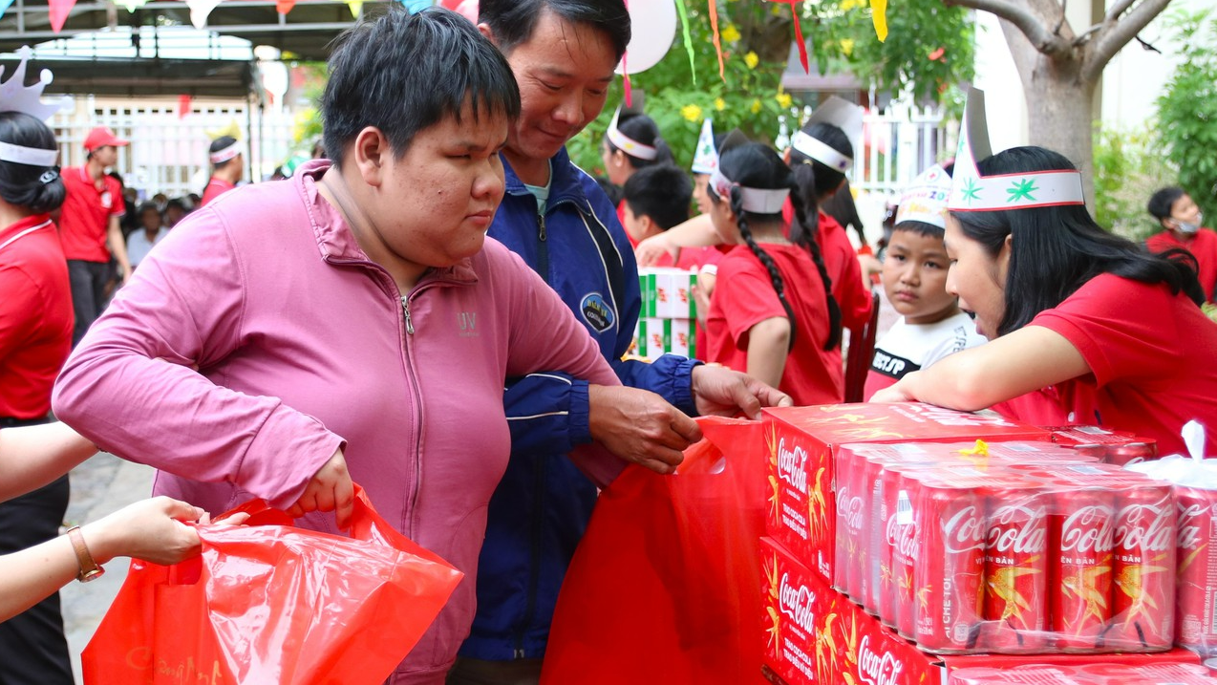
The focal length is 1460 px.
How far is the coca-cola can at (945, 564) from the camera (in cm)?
158.9
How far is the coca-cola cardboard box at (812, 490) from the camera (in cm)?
205.9
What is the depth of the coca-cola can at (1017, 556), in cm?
158.8
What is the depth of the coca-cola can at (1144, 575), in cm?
159.5
